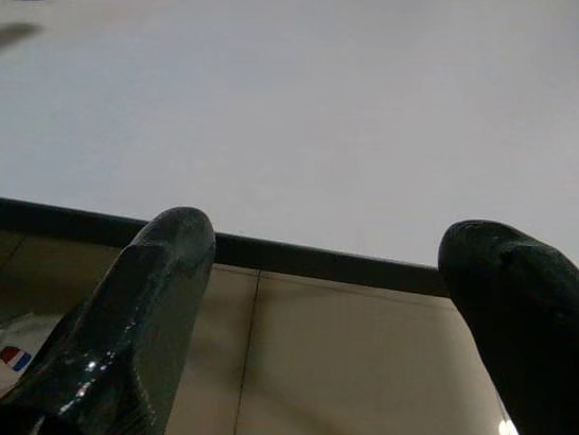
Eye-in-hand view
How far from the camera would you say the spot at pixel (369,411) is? 31.7 in.
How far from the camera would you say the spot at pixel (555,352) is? 2.6 in.
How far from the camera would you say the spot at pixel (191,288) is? 3.3 in.
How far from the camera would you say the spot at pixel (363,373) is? 32.9 in.
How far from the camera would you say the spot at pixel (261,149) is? 9.5 in.
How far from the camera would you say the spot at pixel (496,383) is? 3.2 in.
